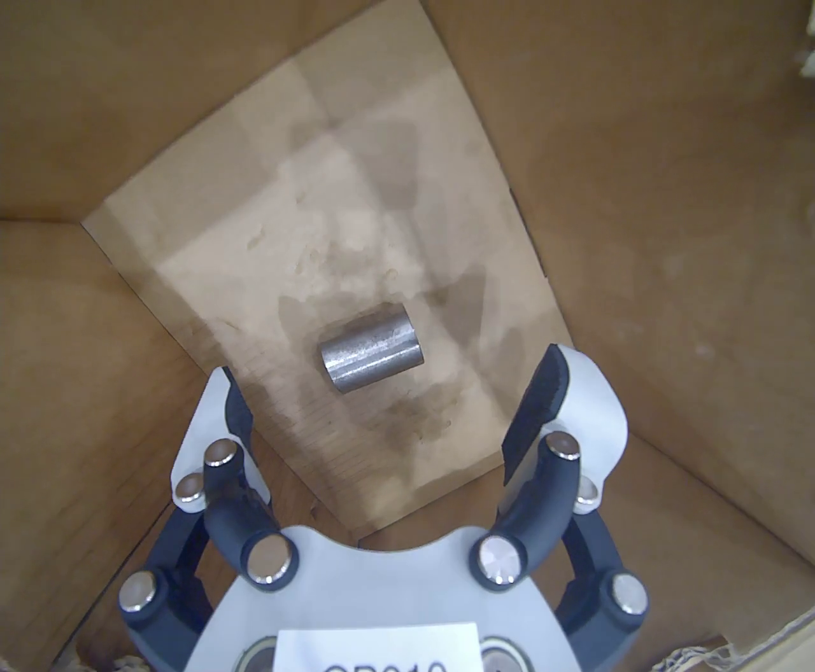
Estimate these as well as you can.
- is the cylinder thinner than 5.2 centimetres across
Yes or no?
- yes
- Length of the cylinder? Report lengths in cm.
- 5.1 centimetres
